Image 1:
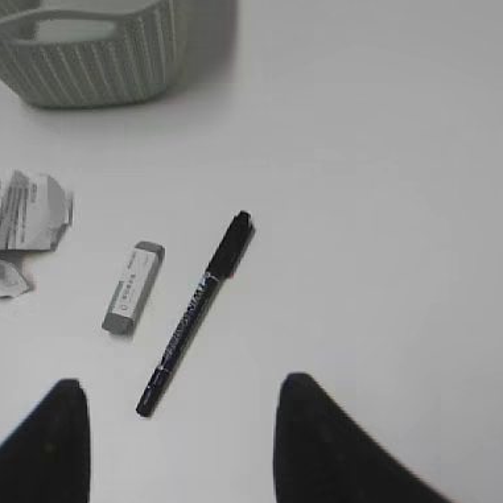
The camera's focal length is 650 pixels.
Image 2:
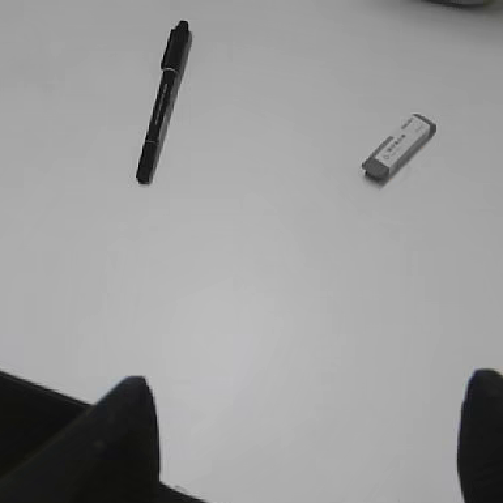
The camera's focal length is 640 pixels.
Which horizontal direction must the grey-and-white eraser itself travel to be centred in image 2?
left
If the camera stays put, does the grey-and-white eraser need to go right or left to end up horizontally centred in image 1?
right
